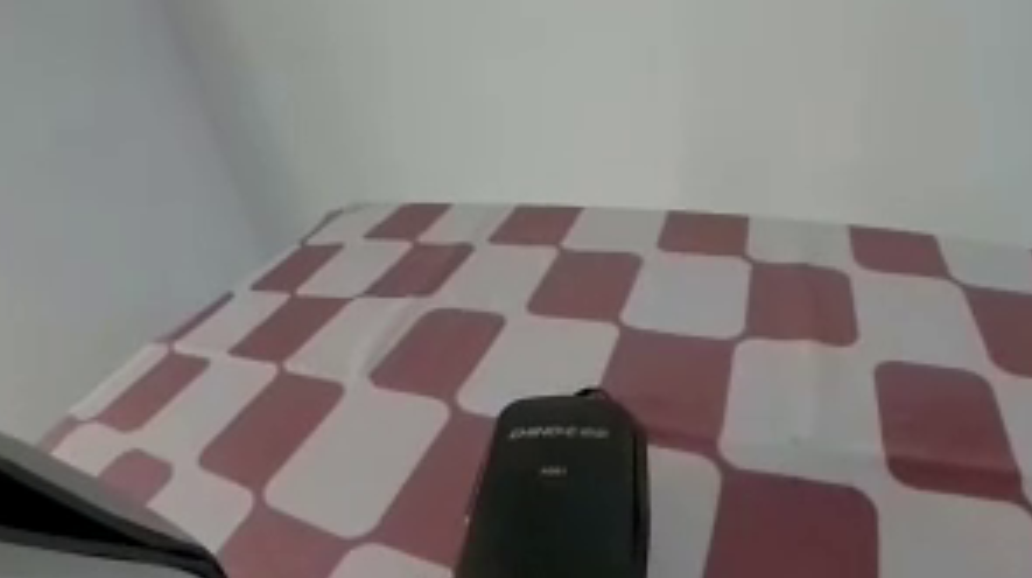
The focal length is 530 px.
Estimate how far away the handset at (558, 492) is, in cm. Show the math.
Physical size ≈ 5.4 cm
Endpoints: (476, 480), (649, 507)
Size in the image = √((649 - 476)² + (507 - 480)²) = 175 px
Depth = focal length · physical size / size in the image = 530 · 5.4 / 175 = 16.4 cm
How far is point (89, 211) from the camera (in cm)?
109.1
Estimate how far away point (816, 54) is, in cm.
68.1
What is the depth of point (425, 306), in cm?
37.4
